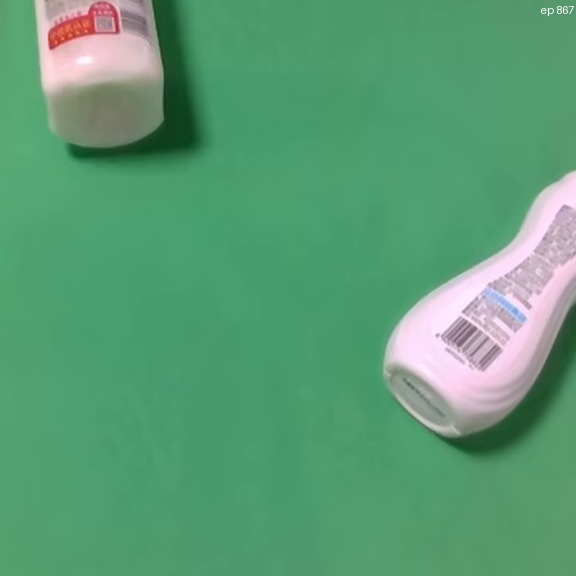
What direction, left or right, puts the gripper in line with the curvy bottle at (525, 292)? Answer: Right
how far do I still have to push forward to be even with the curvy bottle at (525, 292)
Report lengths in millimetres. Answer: 210 mm
